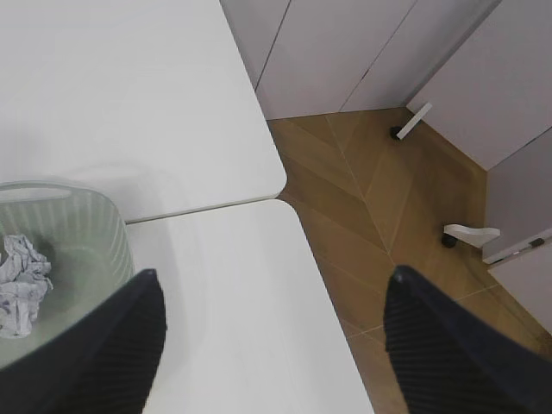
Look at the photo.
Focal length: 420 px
Prompt: What's the remaining forward stroke to the basket at (x=78, y=249) (mm)? No need to be exact. Return JSON.
Response: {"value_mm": 269}

Prompt: How far to the side of the end effector does the basket at (x=78, y=249) lie (mm)? No need to be exact. Return JSON. Positive means right.
Response: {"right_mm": -190}

